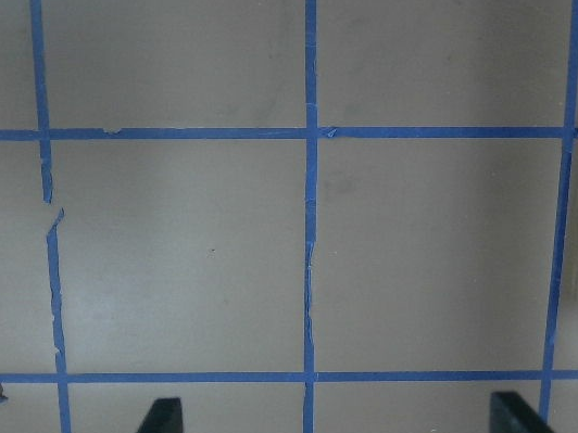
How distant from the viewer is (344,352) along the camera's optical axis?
497 mm

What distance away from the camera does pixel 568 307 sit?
1.606 ft

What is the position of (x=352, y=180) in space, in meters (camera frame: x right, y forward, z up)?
(0.059, 0.471, 0.033)

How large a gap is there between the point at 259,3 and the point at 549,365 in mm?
445

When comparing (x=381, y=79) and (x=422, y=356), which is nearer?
(x=381, y=79)

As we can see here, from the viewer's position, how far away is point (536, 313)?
0.491m

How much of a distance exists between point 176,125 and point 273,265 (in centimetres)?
15.8

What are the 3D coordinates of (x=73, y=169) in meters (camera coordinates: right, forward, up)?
(-0.200, 0.472, 0.043)

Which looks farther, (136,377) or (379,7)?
(136,377)

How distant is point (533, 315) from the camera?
0.491 m

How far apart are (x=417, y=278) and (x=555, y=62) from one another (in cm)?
23.3

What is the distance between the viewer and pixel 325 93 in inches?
18.09

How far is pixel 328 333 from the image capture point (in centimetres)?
49.4

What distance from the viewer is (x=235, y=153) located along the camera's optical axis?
18.44 inches

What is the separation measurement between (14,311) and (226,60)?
0.317 meters

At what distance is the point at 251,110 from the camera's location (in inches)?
18.20

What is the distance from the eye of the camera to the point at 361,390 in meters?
0.503

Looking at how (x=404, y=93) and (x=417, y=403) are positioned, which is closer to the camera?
(x=404, y=93)

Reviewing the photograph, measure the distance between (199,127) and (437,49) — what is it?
226 millimetres

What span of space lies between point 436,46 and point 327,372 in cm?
32.6

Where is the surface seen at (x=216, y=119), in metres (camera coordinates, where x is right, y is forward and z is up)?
(-0.066, 0.464, 0.088)
